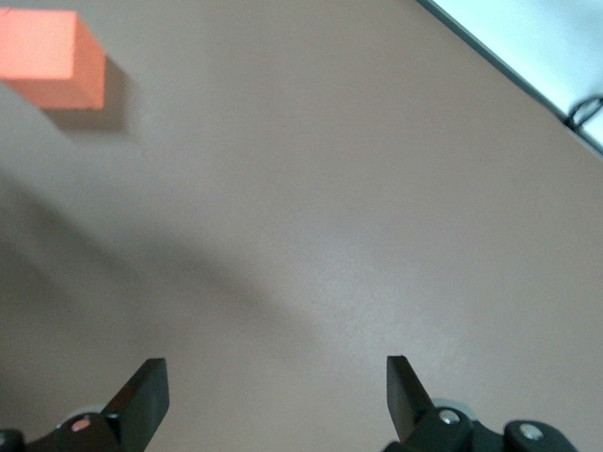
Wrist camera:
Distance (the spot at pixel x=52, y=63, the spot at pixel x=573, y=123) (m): 0.519
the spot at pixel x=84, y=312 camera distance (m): 0.338
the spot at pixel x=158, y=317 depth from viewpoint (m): 0.342
